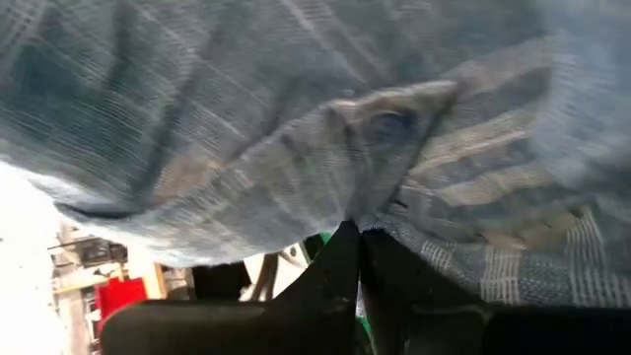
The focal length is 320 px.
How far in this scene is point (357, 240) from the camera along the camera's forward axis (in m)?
0.09

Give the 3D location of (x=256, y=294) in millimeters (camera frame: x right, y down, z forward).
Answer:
(-46, 86, 240)

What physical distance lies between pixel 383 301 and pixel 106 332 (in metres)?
0.06

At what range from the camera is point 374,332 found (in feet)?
0.27

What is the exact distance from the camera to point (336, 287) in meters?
0.06

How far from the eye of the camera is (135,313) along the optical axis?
0.04 m

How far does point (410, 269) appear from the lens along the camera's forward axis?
0.07 metres

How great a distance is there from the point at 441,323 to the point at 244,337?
2.7cm

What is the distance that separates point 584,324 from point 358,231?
6.5 cm

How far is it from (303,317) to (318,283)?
0.03 m

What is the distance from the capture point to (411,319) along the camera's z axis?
0.06 m

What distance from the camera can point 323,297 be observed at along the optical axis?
5.8cm

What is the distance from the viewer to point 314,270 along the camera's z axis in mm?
69

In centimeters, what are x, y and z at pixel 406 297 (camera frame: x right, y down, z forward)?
(1.6, 2.2, 5.9)

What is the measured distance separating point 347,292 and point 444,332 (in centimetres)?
2.1

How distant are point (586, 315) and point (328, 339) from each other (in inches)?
1.08

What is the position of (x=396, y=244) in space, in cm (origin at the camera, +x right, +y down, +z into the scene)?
(2.1, 1.7, 8.4)

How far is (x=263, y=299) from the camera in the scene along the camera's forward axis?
237 millimetres
